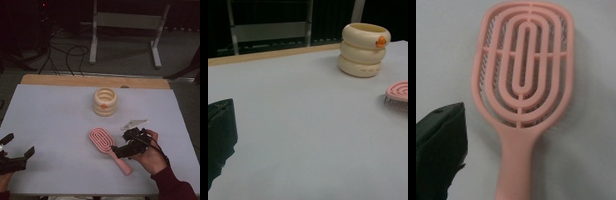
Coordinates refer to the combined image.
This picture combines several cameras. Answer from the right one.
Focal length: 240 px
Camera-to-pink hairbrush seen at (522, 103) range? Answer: 16.6 centimeters
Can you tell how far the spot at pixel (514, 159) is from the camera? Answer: 15.6 centimeters
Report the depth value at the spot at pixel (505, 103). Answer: 17.2 centimeters
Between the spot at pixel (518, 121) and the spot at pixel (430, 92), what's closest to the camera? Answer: the spot at pixel (518, 121)
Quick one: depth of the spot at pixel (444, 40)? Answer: 22.8 centimeters
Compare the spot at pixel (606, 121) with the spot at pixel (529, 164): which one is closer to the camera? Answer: the spot at pixel (529, 164)
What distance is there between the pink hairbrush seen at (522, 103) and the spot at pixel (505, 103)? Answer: 1.4 centimeters
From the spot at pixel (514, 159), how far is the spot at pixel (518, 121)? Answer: 2.6 centimeters
